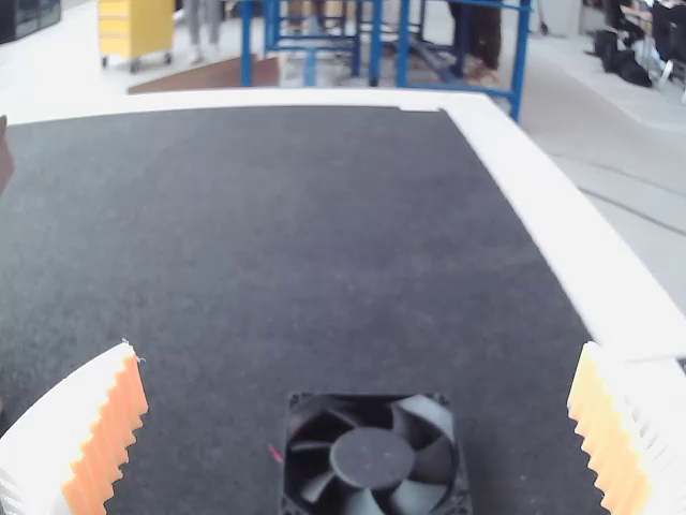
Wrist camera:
### What depth would a depth sensor at the camera report for the point at (651,484)?
The distance between the lens and the point at (651,484) is 85 millimeters.

### What depth would a depth sensor at the camera report for the point at (235,427)?
The distance between the lens and the point at (235,427) is 347 millimeters.

### What depth would a depth sensor at the camera report for the point at (543,265)?
The distance between the lens and the point at (543,265) is 535 millimeters.

### What depth would a depth sensor at the camera report for the point at (402,124)?
The distance between the lens and the point at (402,124) is 889 millimeters.

### What depth would a depth sensor at the camera report for the point at (551,170)?
The distance between the lens and the point at (551,170) is 773 millimeters.

